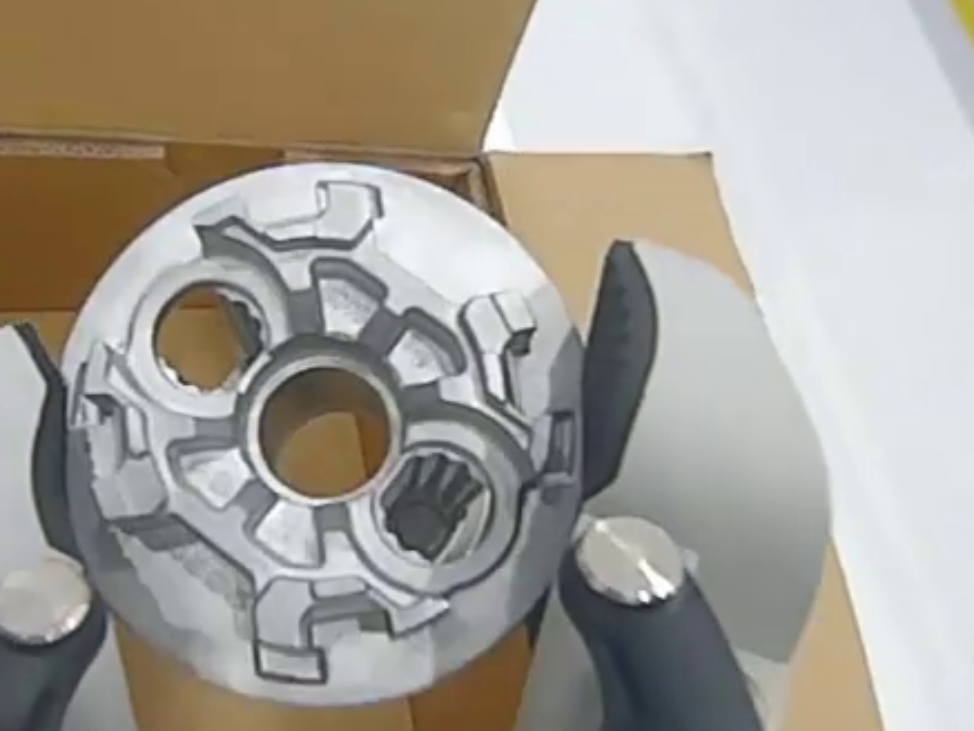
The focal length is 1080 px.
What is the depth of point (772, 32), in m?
1.828
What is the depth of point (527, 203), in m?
0.459
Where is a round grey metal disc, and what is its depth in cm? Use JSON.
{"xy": [382, 286], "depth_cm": 12.4}
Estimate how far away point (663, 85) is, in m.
1.659
